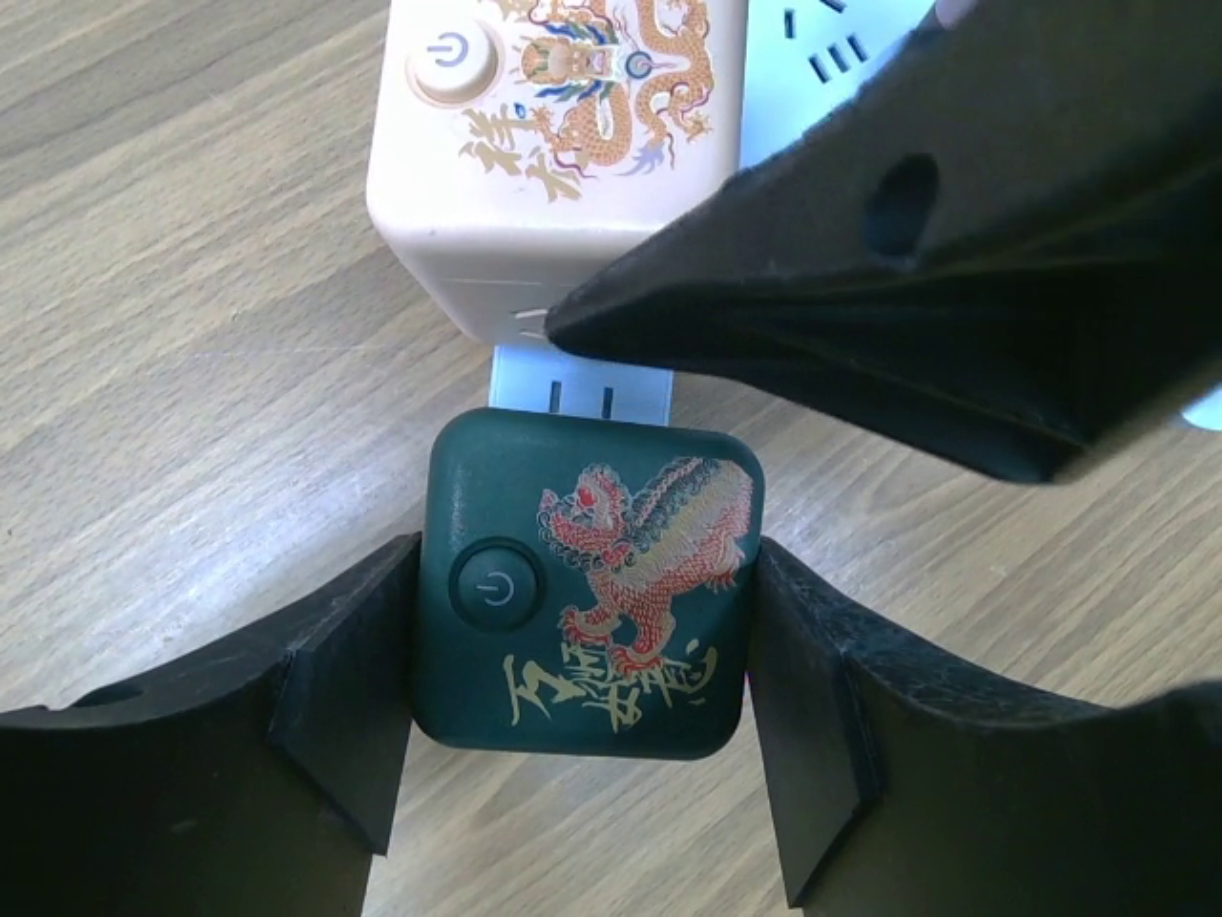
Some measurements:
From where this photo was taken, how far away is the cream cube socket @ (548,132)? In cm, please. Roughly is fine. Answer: That's 11 centimetres.
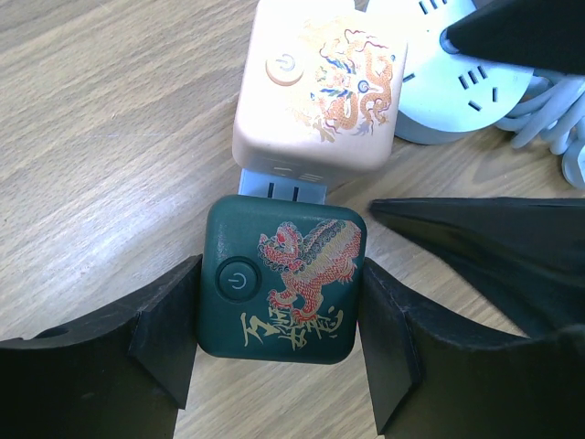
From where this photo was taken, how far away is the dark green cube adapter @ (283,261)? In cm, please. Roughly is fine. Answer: That's 12 centimetres.
